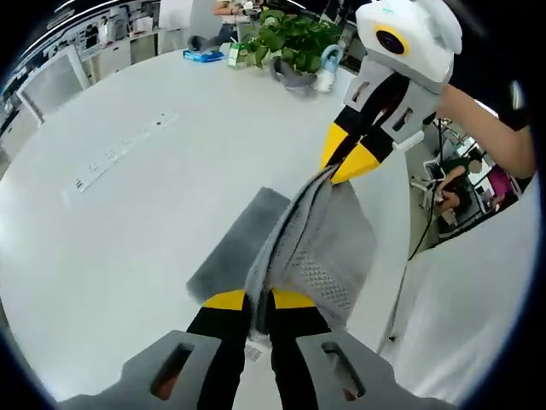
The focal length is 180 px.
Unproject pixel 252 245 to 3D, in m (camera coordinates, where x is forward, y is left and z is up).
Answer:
(0.211, 0.016, -0.045)

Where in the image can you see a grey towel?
(319, 248)

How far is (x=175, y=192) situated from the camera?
232 millimetres

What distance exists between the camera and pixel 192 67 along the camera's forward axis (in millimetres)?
465

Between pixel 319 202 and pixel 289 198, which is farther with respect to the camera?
pixel 289 198

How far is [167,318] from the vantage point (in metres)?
0.154

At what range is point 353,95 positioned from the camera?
13.0 cm

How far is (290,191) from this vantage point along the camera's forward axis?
282 mm

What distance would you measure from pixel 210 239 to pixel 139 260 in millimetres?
98

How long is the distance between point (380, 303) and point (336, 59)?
74.1cm

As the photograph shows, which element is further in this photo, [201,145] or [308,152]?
[308,152]

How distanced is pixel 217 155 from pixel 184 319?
0.245 m

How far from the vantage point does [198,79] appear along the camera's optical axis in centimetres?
41.6

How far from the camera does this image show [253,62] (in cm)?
50.9

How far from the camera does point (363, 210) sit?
1.008 ft

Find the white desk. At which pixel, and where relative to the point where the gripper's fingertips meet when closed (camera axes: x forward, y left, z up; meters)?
[128,205], offset (0.078, 0.193, 0.053)

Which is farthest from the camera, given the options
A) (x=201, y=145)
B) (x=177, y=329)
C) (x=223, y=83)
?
(x=223, y=83)

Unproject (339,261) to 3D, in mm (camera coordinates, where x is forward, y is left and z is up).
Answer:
(162, -72, -53)

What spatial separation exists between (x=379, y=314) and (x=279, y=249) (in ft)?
0.795
